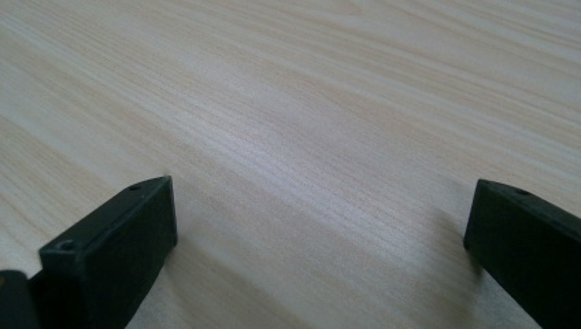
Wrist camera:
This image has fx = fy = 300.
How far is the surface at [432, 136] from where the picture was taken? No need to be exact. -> 119 millimetres
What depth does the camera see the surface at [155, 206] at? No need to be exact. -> 75 millimetres
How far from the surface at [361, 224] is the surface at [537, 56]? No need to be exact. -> 119 millimetres
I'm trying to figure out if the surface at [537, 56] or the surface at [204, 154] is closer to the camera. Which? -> the surface at [204, 154]
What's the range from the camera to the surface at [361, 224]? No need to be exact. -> 104 millimetres
